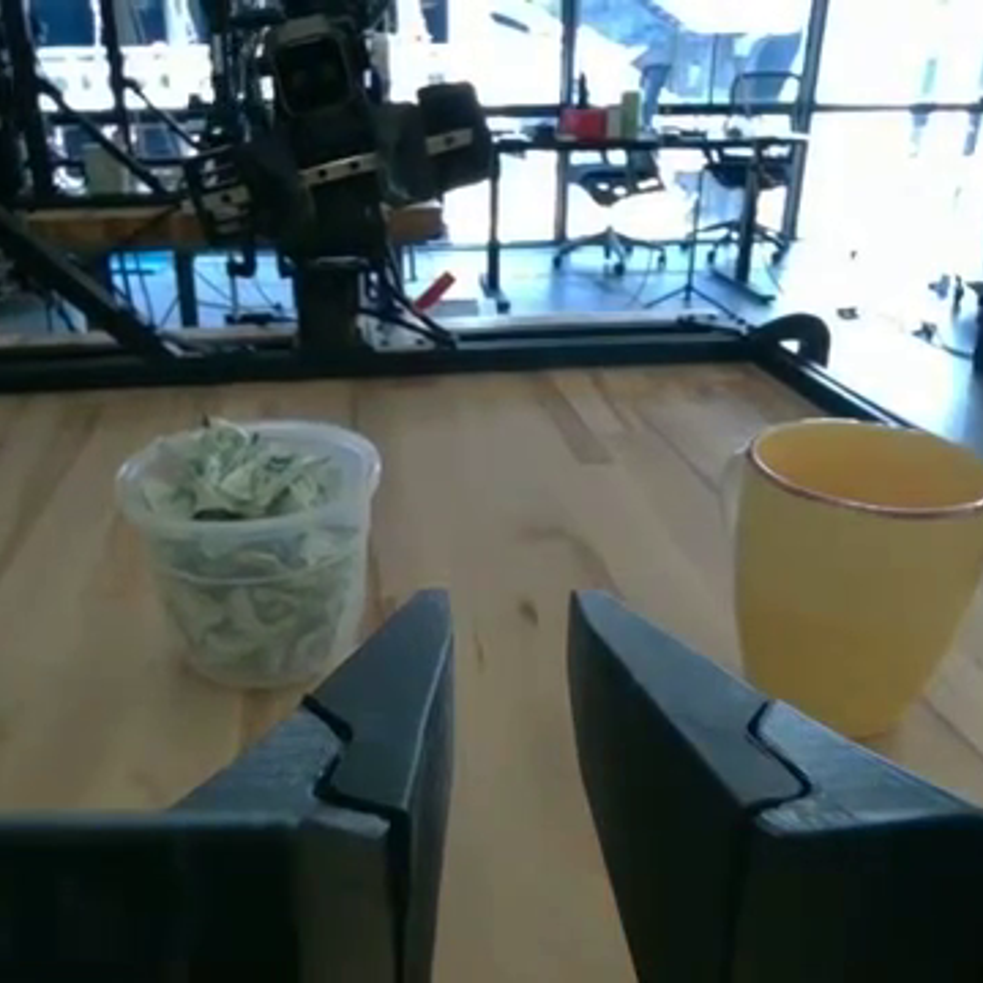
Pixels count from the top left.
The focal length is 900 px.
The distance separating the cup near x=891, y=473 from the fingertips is 286 millimeters.
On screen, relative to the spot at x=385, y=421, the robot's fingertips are lower.
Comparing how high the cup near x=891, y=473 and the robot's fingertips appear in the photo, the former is higher.
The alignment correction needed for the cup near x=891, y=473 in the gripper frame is 162 millimeters to the right and 60 millimeters down.
